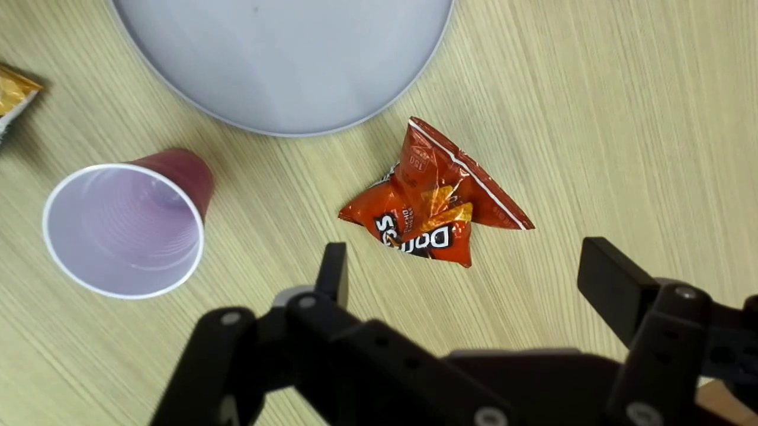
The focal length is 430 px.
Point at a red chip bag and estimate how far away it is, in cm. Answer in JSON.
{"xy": [436, 206], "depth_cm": 32.1}
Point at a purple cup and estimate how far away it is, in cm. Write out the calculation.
Pixel: (125, 231)
Endpoints: (118, 163), (148, 297)
Apparent span = √((148 − 118)² + (297 − 163)²) = 137 px
Physical span ≈ 9.6 cm
Depth = focal length × physical span ÷ apparent span = 430 × 9.6 ÷ 137 = 30.1 cm
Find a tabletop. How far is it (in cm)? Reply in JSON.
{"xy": [593, 118], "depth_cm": 41.4}
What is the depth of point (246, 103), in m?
0.360
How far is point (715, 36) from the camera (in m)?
0.403
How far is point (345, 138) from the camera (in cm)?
38.5
